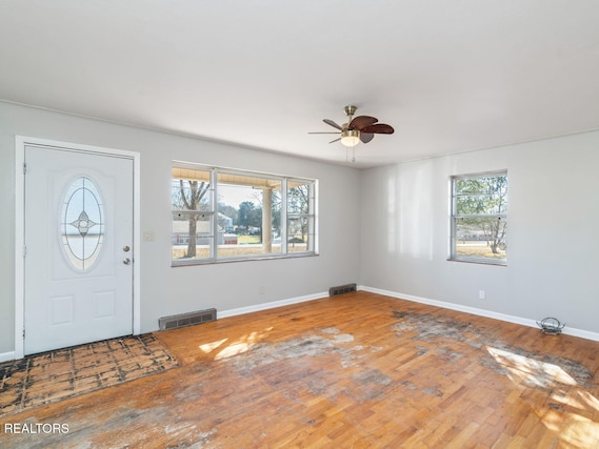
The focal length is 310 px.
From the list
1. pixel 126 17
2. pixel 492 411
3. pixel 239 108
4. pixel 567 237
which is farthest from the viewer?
pixel 567 237

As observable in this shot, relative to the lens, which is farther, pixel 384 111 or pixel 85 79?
pixel 384 111

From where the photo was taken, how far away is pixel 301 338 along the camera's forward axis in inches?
148

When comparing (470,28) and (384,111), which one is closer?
(470,28)

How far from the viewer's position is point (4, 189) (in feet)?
10.3

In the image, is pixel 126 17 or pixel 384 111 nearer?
pixel 126 17

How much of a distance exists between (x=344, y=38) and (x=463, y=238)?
4.12 metres

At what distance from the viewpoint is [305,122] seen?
3521mm

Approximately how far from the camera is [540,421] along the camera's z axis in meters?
2.14

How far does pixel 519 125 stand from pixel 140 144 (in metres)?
4.50

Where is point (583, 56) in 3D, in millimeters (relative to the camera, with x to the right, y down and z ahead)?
(1952, -1156, 2077)

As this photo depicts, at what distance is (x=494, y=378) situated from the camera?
107 inches

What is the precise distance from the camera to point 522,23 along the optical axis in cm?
177

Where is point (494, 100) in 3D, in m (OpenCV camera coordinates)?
(1.82, -1.16, 2.85)

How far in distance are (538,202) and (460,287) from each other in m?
1.65

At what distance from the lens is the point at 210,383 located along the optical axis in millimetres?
2706

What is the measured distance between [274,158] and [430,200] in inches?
108

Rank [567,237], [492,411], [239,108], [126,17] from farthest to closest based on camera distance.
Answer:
1. [567,237]
2. [239,108]
3. [492,411]
4. [126,17]

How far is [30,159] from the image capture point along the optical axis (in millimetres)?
3281

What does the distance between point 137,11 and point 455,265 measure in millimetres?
5013

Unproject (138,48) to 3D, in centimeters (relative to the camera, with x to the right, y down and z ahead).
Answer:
(-108, -118, 215)

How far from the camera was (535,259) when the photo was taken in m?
4.10

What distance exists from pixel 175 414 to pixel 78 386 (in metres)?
1.04
